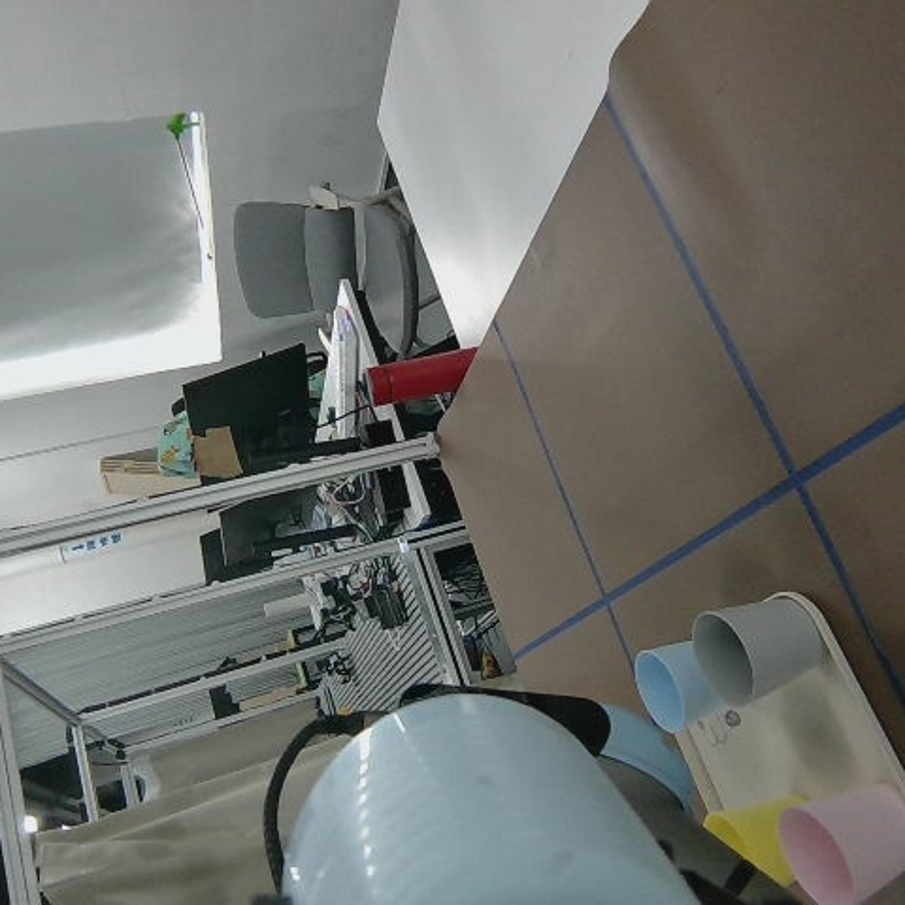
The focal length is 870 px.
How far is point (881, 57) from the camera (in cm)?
53.3
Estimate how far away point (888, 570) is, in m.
0.62
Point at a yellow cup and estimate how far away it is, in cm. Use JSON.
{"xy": [749, 830], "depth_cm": 72.7}
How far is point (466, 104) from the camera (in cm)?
134.6
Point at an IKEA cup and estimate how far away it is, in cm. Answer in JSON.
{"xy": [677, 696], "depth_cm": 78.4}
